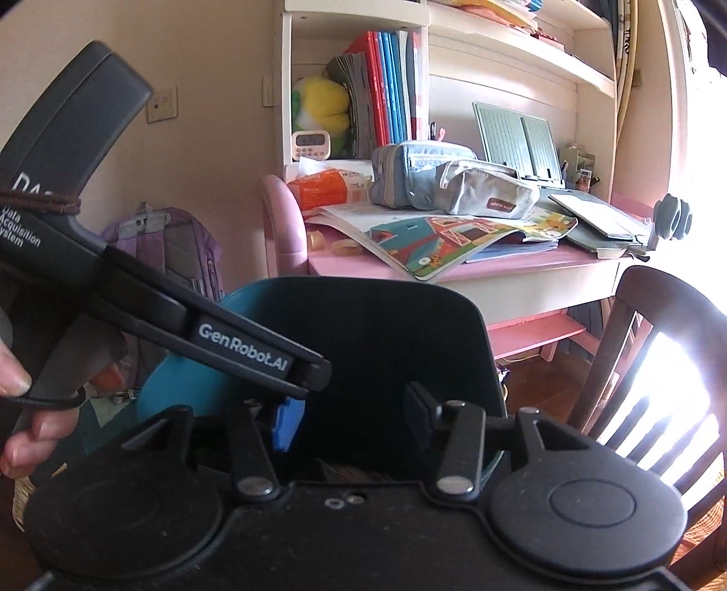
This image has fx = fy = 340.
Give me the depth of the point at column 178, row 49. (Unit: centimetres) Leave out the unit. 55.9
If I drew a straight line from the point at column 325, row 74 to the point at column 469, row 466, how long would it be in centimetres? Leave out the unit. 82.7
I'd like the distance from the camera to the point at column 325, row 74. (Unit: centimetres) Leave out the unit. 64.5
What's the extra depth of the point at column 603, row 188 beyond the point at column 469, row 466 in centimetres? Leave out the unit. 85.0
